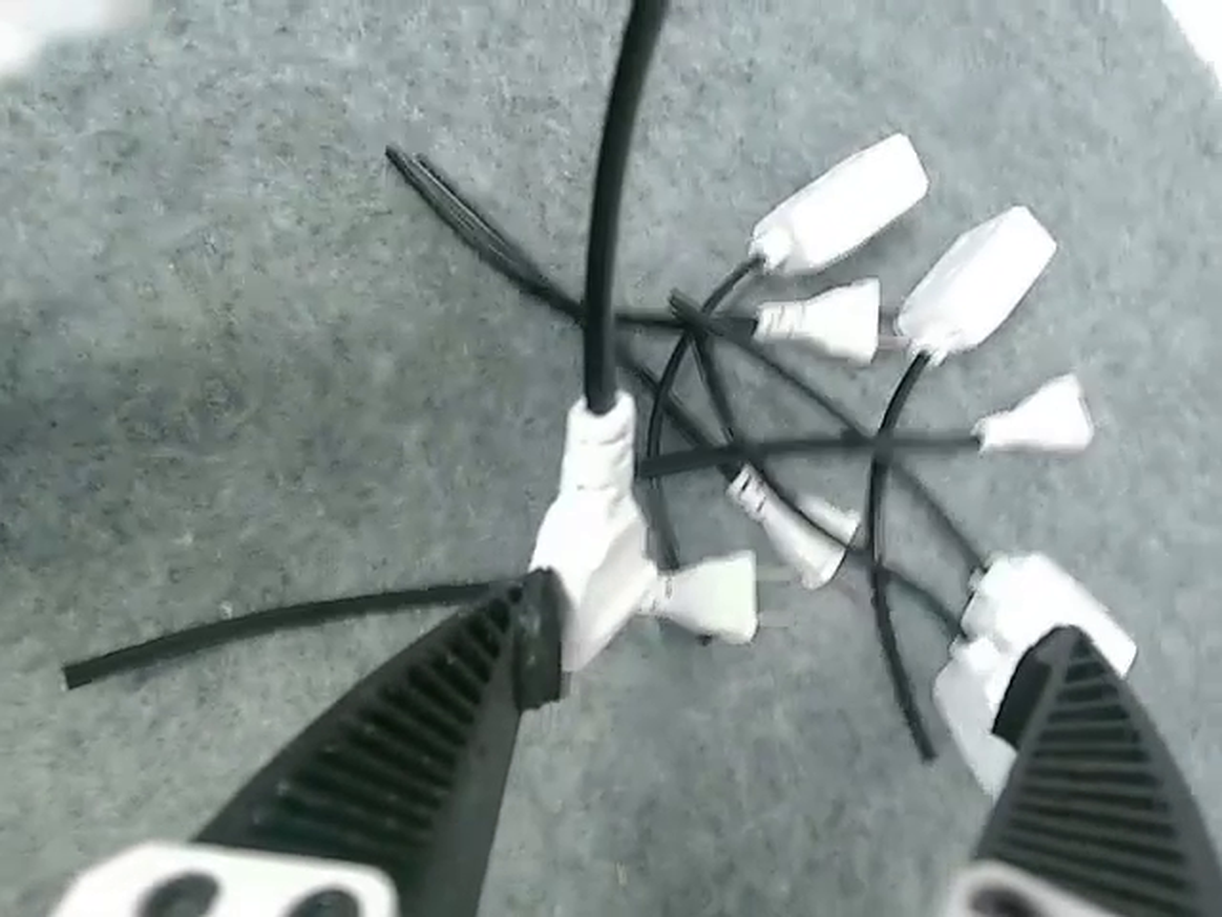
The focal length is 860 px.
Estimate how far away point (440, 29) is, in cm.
25.6
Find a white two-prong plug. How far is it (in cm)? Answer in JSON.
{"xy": [592, 543], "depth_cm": 13.5}
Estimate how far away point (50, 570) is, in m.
0.197
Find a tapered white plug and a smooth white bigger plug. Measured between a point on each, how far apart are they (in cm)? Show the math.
Tapered white plug: at (881, 182), depth ~ 26.0 cm
Smooth white bigger plug: at (995, 262), depth ~ 27.4 cm
Gap in the image plane ~ 4.5 cm
Depth gap = 27.4 - 26.0 = 1.4 cm
Distance = sqrt(gap in the image plane**2 + depth gap**2) = sqrt(4.5**2 + 1.4**2) = 4.7 cm
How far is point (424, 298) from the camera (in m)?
0.239
